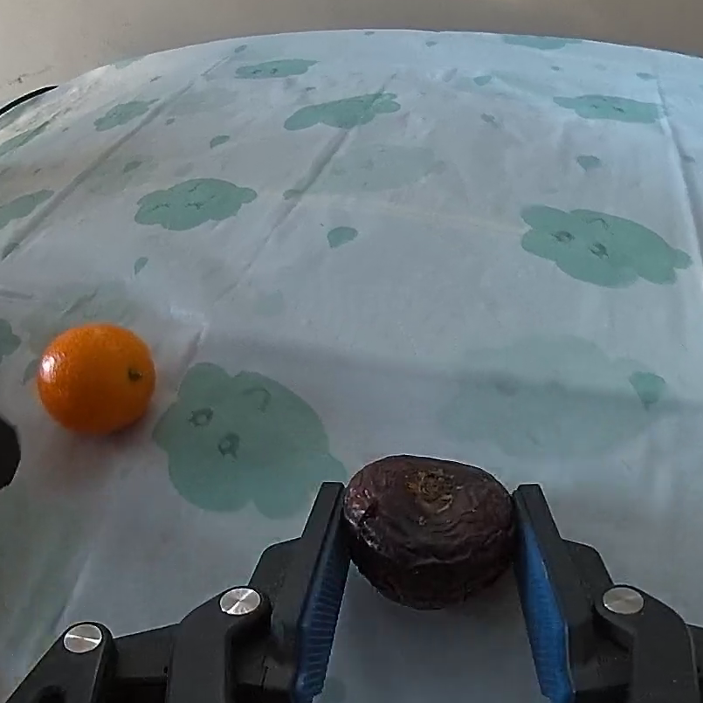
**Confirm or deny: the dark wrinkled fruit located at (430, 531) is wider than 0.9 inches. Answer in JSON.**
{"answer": true}

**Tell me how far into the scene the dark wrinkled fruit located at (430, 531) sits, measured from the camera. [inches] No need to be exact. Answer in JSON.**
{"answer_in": 4}

